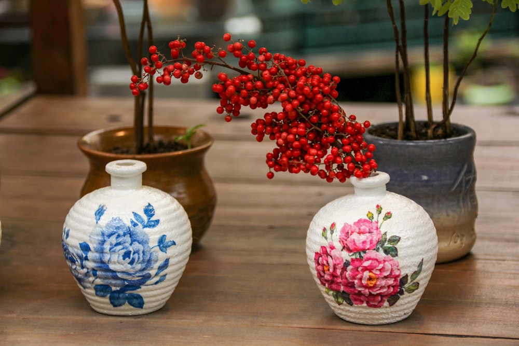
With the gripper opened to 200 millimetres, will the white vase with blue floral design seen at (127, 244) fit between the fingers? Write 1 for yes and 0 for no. 1
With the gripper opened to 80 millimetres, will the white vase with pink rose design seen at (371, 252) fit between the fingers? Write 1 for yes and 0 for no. 0
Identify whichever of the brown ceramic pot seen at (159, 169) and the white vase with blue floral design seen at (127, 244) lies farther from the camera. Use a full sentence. From the camera's viewpoint, the farther of the brown ceramic pot seen at (159, 169) and the white vase with blue floral design seen at (127, 244) is the brown ceramic pot.
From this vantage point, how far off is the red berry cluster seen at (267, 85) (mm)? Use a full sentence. By my estimate, the red berry cluster seen at (267, 85) is 927 millimetres from the camera.
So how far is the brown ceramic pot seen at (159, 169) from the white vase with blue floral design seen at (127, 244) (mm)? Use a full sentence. Measured in 3D, the distance from the brown ceramic pot seen at (159, 169) to the white vase with blue floral design seen at (127, 244) is 159 millimetres.
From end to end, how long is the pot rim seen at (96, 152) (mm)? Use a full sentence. In real life, the pot rim seen at (96, 152) is about 145 millimetres long.
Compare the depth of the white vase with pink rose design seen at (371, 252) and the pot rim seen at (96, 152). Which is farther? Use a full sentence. As for the white vase with pink rose design seen at (371, 252) and the pot rim seen at (96, 152), the farther away is the pot rim.
